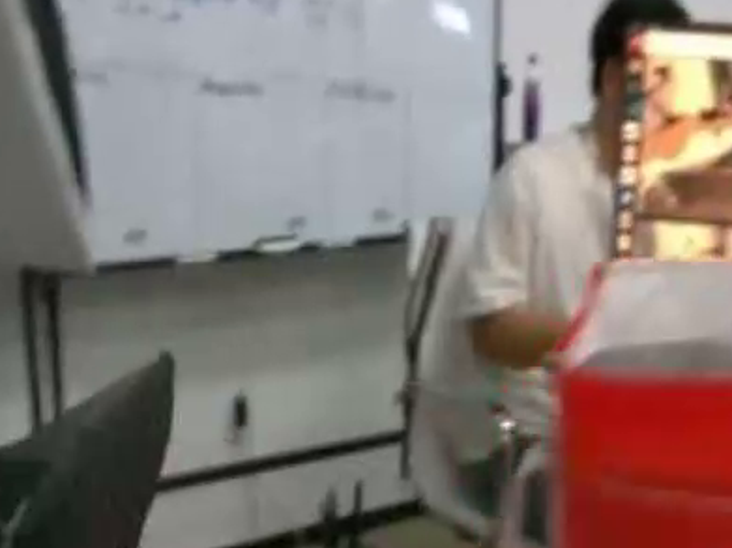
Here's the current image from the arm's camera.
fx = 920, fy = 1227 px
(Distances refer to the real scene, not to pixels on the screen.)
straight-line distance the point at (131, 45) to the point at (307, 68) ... 0.54 meters
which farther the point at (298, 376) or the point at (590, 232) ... The point at (298, 376)
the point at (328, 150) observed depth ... 3.00 meters
